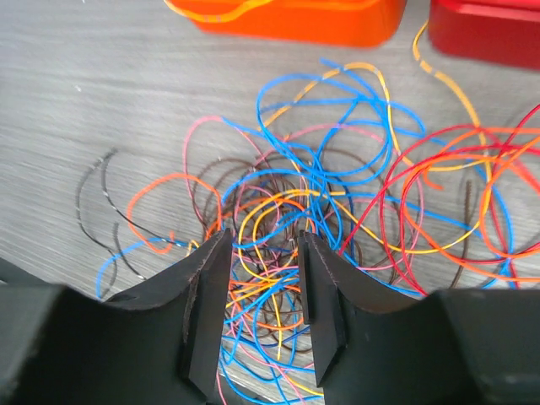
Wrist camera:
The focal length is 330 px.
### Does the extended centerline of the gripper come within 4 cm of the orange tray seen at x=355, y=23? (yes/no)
no

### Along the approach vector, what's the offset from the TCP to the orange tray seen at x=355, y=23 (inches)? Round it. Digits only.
5

